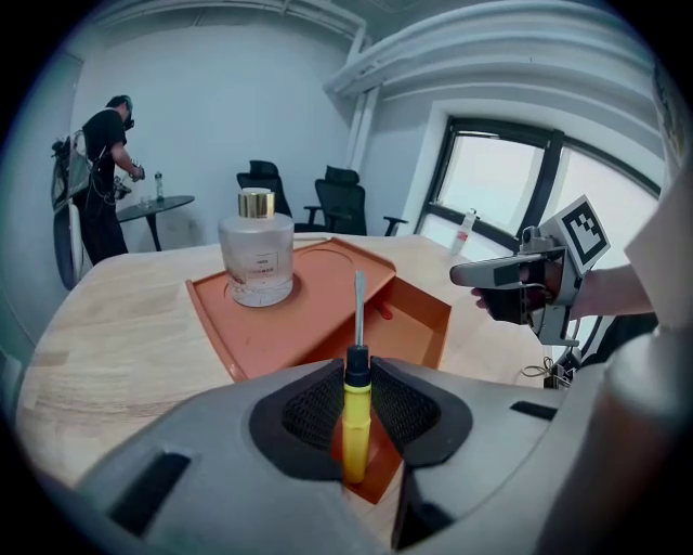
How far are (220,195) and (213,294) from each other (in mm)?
1918

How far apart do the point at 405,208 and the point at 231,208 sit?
5.860ft

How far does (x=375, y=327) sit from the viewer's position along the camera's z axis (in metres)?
0.23

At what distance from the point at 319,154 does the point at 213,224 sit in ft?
4.71

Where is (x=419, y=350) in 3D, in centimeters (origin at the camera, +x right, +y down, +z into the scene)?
(9.6, 10.2, 20.9)

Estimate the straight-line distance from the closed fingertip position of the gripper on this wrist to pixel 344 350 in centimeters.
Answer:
9.1

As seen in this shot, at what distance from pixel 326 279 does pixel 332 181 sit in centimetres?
141.5

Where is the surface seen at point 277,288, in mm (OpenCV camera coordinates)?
(-65, 10, 139)

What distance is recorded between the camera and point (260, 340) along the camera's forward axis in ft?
0.36

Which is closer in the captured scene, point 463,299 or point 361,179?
point 463,299

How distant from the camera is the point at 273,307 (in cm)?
14.2

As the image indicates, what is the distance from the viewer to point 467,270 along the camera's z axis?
165mm

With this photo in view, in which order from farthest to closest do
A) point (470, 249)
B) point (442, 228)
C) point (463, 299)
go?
1. point (442, 228)
2. point (470, 249)
3. point (463, 299)

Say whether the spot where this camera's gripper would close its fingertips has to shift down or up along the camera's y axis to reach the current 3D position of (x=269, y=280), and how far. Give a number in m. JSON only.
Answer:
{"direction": "up", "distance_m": 0.052}

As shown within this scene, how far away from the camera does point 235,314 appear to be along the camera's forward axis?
124 millimetres

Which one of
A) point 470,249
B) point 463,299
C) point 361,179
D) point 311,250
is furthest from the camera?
point 361,179

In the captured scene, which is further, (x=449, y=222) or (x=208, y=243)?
(x=208, y=243)

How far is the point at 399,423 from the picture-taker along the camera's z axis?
69 millimetres

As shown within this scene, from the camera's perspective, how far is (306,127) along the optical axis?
4.506ft

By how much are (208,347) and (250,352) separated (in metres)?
0.12

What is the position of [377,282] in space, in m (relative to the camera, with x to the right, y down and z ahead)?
(0.035, 0.006, 0.216)

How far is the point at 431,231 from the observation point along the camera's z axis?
147.1 cm

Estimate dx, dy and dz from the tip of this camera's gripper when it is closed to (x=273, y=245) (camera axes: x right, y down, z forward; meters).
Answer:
(-0.066, -0.078, 0.006)

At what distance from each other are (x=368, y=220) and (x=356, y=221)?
12.62 inches

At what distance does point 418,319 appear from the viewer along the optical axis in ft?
0.84

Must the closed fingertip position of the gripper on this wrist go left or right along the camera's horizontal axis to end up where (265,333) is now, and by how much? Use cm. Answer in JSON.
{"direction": "left", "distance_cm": 7.5}

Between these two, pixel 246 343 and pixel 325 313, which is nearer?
pixel 246 343
